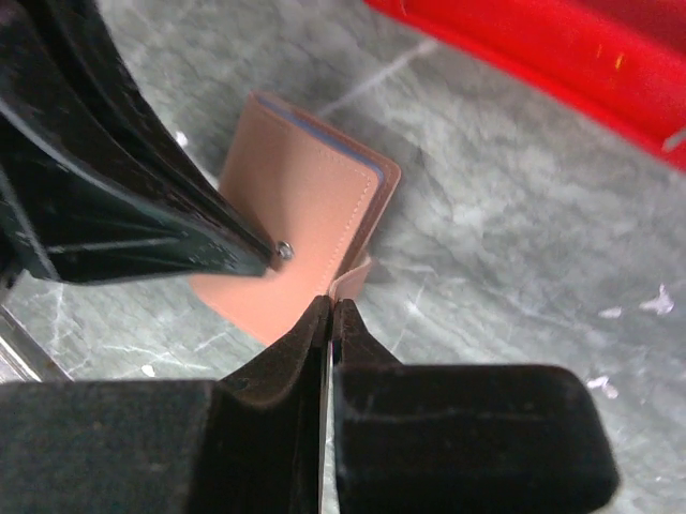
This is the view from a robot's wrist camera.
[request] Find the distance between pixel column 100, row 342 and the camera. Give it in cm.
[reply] 29.3cm, roughly.
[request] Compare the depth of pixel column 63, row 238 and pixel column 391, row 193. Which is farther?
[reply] Pixel column 391, row 193.
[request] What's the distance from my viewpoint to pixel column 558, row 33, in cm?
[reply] 11.2cm or so.
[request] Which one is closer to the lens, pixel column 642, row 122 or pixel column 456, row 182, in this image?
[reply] Pixel column 642, row 122, by the look of it.
